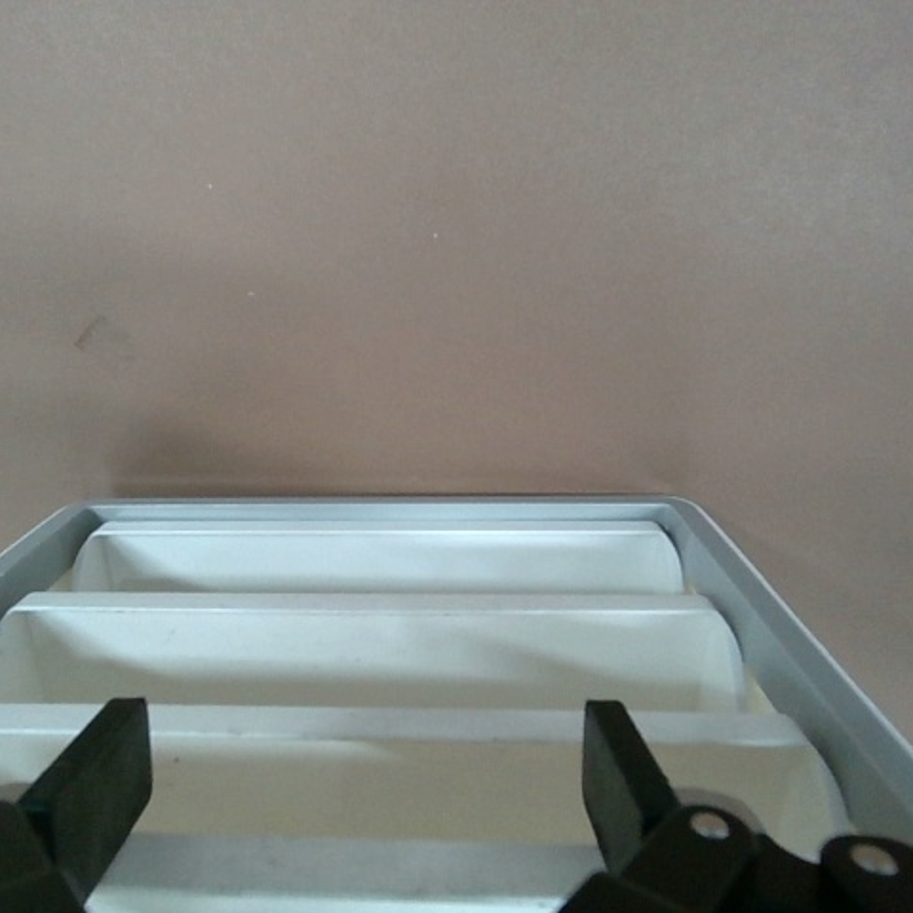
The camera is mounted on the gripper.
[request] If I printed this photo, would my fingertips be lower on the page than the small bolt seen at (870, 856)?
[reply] No.
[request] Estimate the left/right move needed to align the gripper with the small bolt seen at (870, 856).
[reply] Best guess: 7.1 centimetres right.
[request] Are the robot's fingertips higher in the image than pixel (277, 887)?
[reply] Yes.
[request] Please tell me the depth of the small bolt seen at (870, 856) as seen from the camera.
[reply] About 9.6 centimetres.
